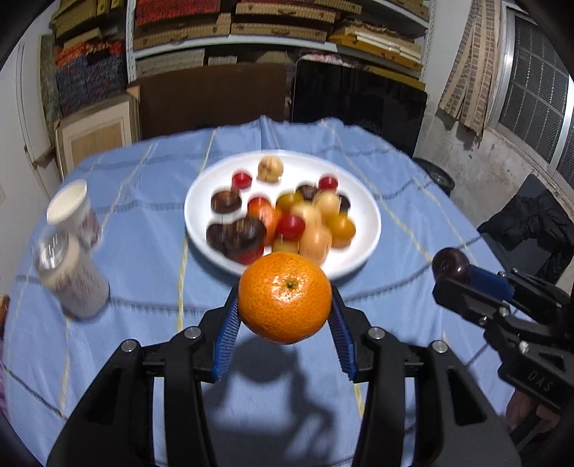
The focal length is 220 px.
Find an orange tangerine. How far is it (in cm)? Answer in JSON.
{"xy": [284, 296], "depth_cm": 8.9}
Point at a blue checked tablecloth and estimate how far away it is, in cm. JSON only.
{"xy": [144, 200], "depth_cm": 30.1}
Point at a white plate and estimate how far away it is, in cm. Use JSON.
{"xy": [362, 200], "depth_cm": 30.9}
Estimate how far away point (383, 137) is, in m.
1.268
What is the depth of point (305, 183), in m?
0.312
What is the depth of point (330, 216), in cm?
26.0
